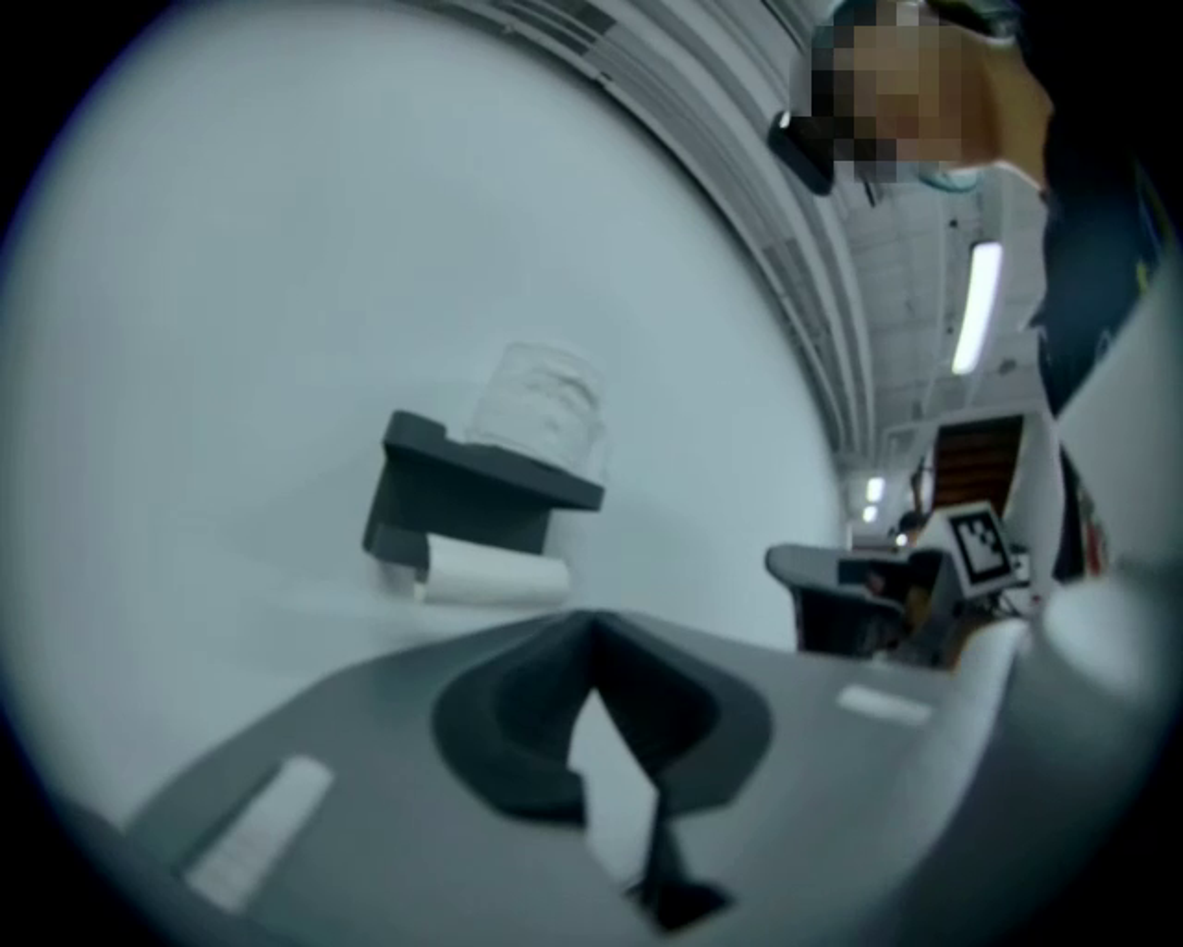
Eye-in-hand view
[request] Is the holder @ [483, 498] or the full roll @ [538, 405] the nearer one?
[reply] It's the full roll.
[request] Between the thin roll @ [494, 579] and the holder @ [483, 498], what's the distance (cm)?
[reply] Just about 10.4 cm.
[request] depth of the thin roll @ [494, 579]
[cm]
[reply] About 16.3 cm from the camera.
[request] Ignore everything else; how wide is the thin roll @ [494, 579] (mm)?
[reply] Close to 37 mm.
